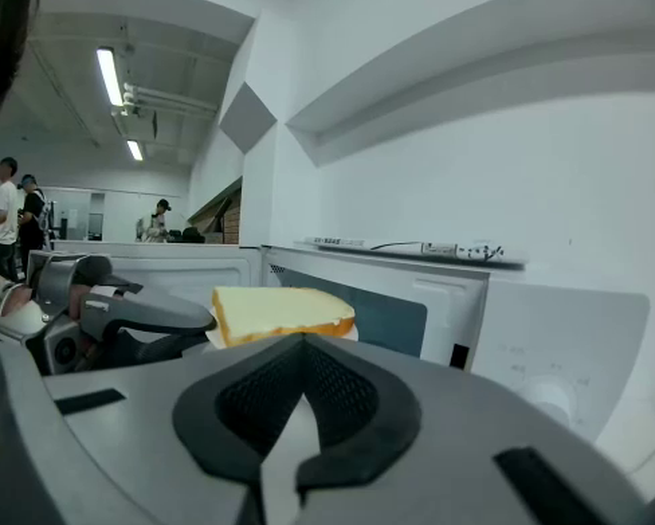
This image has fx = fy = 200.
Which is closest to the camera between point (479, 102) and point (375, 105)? point (479, 102)
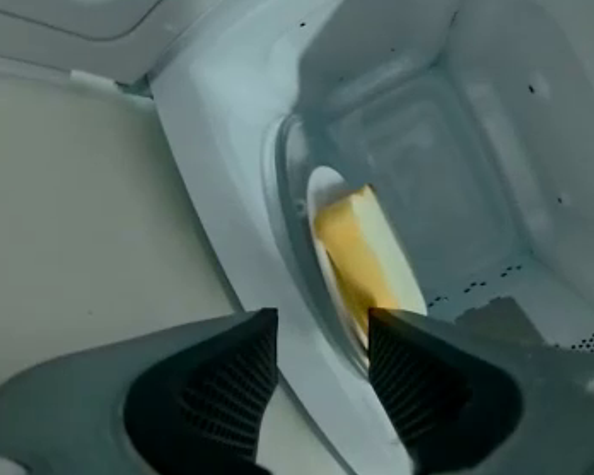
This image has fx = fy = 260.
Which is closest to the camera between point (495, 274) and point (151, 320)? point (151, 320)
